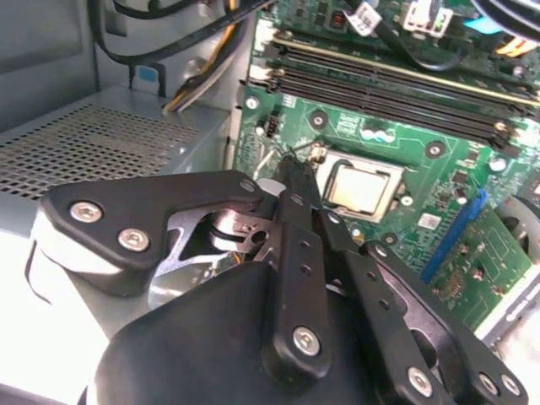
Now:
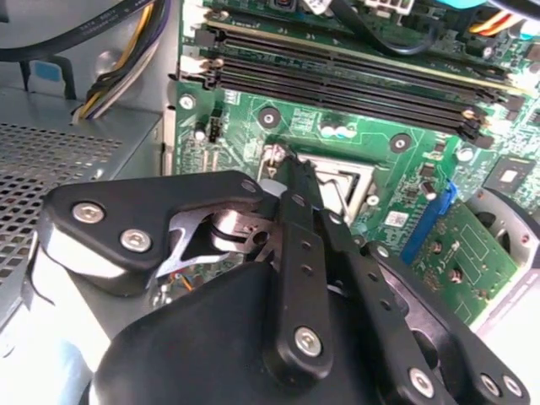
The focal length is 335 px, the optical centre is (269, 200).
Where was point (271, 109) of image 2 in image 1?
[321, 113]
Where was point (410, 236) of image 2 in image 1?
[442, 239]
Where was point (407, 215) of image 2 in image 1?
[439, 218]
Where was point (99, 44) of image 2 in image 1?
[189, 54]
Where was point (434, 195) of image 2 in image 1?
[464, 200]
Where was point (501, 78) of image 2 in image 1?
[528, 94]
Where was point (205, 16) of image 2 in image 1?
[273, 35]
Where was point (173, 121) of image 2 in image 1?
[239, 118]
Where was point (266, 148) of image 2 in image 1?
[313, 146]
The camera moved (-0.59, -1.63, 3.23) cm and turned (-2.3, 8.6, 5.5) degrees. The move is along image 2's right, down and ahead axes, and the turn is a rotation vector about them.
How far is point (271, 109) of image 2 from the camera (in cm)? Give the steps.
In image 1: (321, 113)
Lens distortion: small
With the camera's turn undone = (321, 113) rotated by (2.3, -8.6, -5.5) degrees = (261, 97)
Shift in y = 97 − 109 = -12 px
Pixels from centre = 97 − 200 = -103 px
Depth = (focal length × move down − pixels from centre × move ahead) ÷ shift = (335 × (-1.63) − (-103) × 3.23) ÷ (-12) = (-546.05 − (-332.69)) ÷ (-12) = -213.36 ÷ (-12) = 17.8 cm
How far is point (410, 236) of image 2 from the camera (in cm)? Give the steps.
In image 1: (442, 239)
Lens distortion: small
With the camera's turn undone = (442, 239) rotated by (2.3, -8.6, -5.5) degrees = (384, 210)
Shift in x = 384 − 410 = -26 px
Pixels from centre = 384 − 269 = 115 px
Depth = (focal length × move right − pixels from centre × move ahead) ÷ shift = (335 × (-0.59) − 115 × 3.23) ÷ (-26) = (-197.65 − 371.45) ÷ (-26) = -569.1 ÷ (-26) = 21.9 cm
